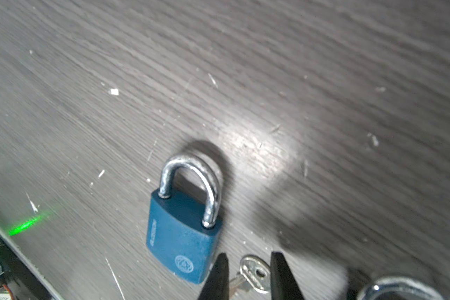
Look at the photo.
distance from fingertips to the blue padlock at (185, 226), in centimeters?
3.2 centimeters from the fingertips.
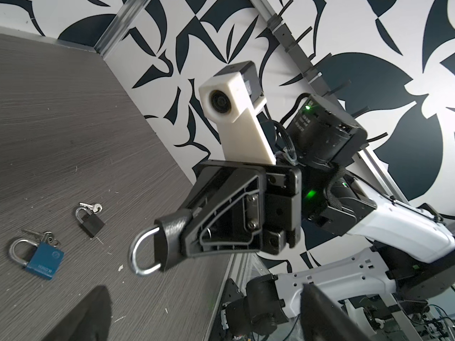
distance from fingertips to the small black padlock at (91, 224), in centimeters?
36.6 centimeters from the fingertips.
